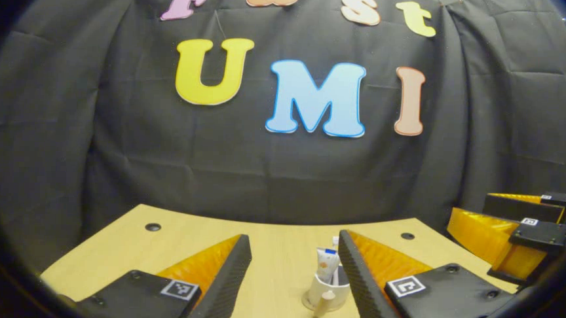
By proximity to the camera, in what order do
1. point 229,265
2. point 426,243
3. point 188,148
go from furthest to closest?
point 188,148
point 426,243
point 229,265

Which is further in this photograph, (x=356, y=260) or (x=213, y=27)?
(x=213, y=27)

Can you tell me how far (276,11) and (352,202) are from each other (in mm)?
904

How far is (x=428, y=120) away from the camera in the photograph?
679 mm

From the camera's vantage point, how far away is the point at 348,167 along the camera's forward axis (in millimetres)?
737

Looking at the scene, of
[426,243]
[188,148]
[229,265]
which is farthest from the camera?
[188,148]

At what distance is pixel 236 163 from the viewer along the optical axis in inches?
28.77

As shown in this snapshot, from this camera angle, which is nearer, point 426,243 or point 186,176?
point 426,243

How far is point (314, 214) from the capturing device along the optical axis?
0.757 meters

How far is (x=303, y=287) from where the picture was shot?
39.2 centimetres

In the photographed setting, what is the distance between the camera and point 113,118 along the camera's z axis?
0.688m

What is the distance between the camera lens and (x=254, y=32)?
2.116 feet

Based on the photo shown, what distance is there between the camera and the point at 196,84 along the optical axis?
0.675 metres

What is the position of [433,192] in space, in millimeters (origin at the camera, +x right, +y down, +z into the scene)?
(622, 175, 703)

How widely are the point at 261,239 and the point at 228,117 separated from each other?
0.480m

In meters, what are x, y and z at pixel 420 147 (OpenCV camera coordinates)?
(0.558, -0.042, 0.722)

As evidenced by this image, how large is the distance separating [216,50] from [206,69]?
95mm

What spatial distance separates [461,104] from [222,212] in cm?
108.2

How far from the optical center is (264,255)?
526 mm

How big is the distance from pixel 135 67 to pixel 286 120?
2.357 feet

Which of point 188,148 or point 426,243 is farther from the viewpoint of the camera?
point 188,148

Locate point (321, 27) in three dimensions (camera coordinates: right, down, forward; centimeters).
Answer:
(14.8, -57.0, 64.4)

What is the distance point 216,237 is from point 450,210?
37.51 inches
